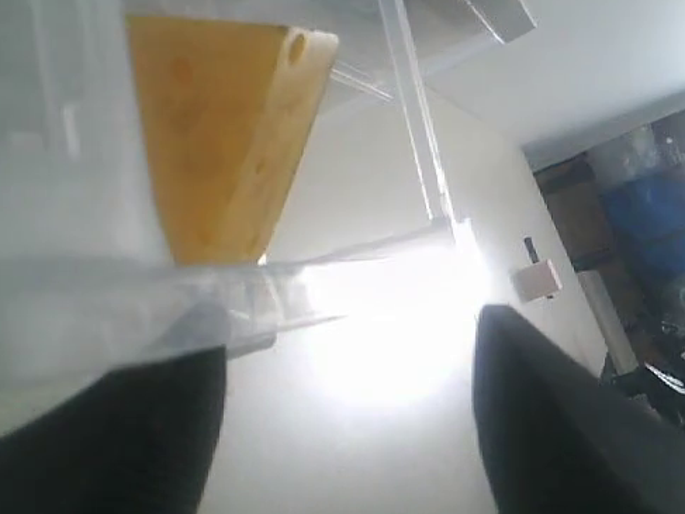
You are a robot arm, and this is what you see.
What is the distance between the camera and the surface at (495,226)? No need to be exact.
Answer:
1297 mm.
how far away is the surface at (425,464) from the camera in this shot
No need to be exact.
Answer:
619 mm.
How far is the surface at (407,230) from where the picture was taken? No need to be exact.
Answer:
816 mm.
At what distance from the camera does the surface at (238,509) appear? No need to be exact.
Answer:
388 mm.
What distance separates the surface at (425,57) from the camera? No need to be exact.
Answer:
368 mm.
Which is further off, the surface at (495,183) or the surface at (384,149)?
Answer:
The surface at (495,183).
